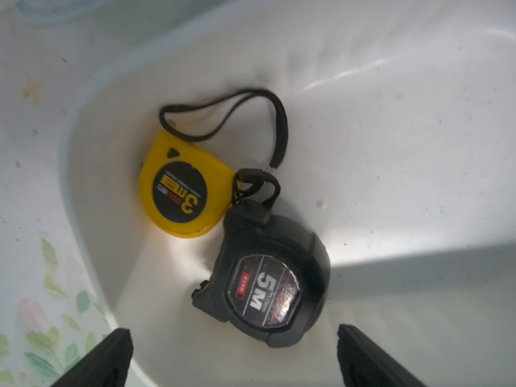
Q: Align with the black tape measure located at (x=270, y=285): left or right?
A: right
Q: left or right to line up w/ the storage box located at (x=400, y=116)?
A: right
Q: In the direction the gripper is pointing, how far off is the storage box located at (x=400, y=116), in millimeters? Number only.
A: 63
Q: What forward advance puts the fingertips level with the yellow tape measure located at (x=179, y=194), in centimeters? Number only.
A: 5.6
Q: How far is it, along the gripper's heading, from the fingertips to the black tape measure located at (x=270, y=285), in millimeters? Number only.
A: 20
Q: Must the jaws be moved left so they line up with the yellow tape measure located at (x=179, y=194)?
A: Yes.
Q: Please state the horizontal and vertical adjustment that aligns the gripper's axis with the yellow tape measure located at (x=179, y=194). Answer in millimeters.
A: 33 to the left and 36 up
